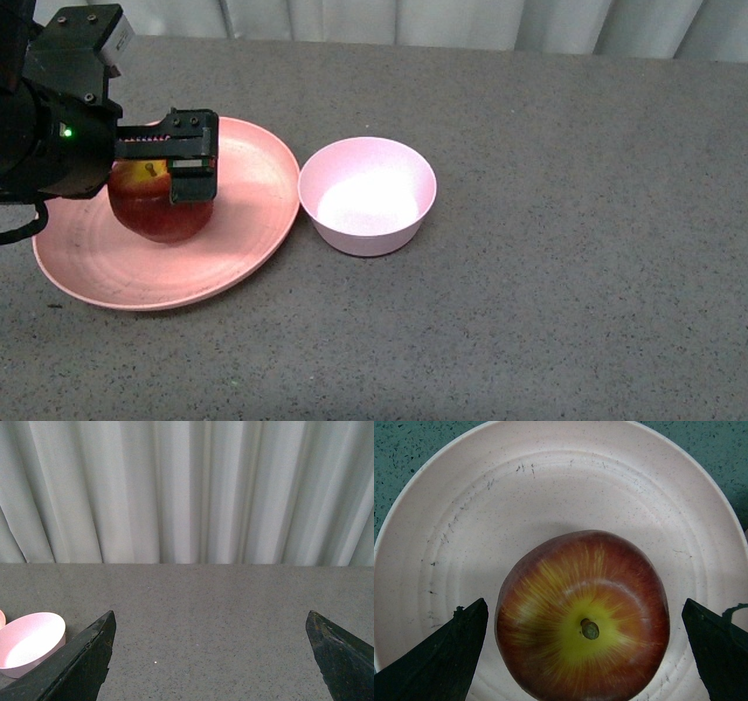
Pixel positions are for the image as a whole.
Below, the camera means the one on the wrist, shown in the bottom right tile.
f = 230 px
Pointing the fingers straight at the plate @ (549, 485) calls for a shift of 0.7 inches to the left and 1.4 inches up.
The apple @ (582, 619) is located 0.7 inches from the end effector's fingertips.
